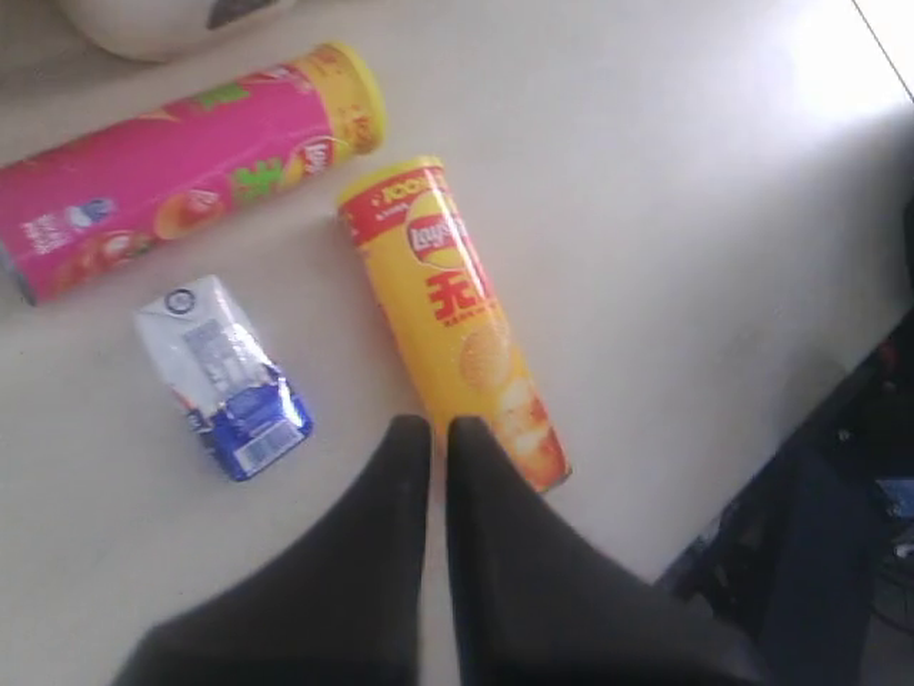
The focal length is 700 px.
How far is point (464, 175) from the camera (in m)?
0.504
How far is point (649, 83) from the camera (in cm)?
59.4
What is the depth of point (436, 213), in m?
0.422
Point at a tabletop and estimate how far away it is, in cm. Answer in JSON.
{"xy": [671, 215], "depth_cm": 56.8}
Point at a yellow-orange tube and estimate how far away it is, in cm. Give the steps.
Position in the image: (454, 317)
Edges: (402, 357), (504, 313)
Apparent span = √((504 - 402)² + (357 - 313)²) = 111 px
Physical span ≈ 6.8 cm
Depth = focal length · physical span / apparent span = 700 · 6.8 / 111 = 42.9 cm
